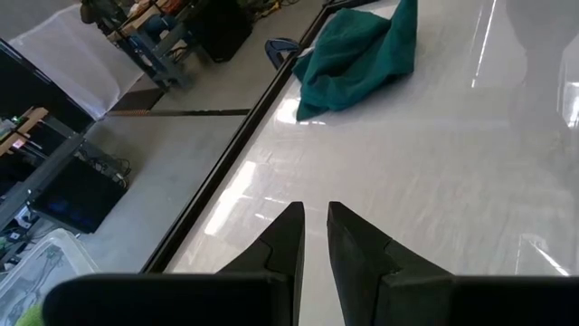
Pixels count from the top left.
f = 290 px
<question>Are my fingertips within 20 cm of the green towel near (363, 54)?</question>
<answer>No</answer>
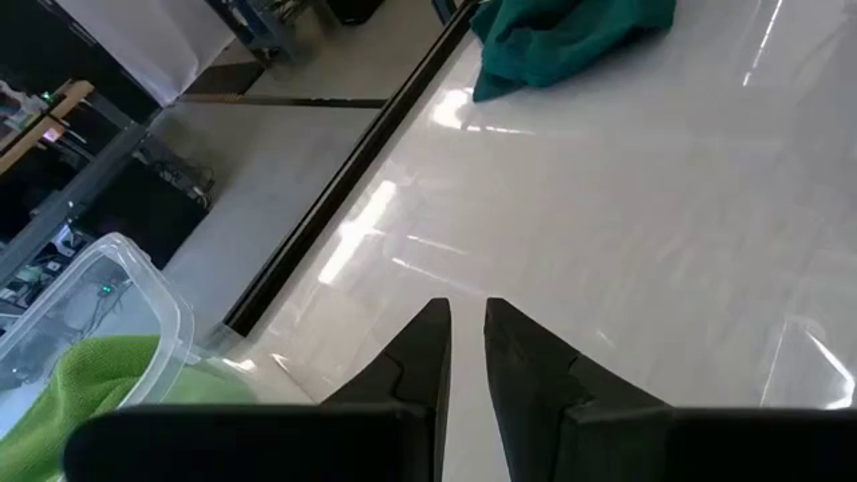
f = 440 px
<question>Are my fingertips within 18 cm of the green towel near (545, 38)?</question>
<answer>No</answer>
